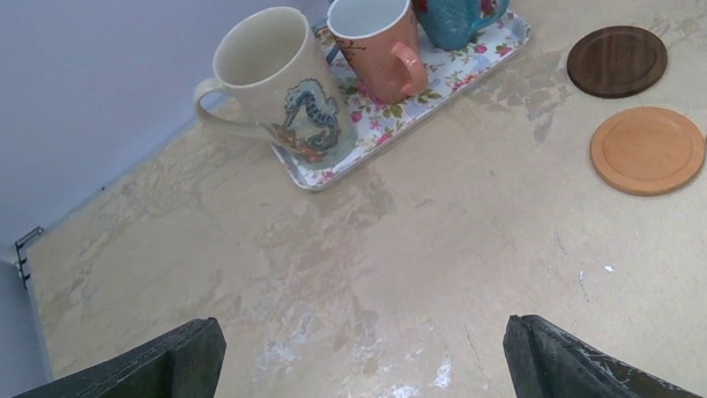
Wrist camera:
If the gripper's lateral error is its position minus the cream seahorse cup's, with rightward positive in the camera view, is that error negative or positive? -> positive
Panning which way, left or right, would be sensible if you want the smooth tan coaster near (648, 141) centred in the shot? -> right
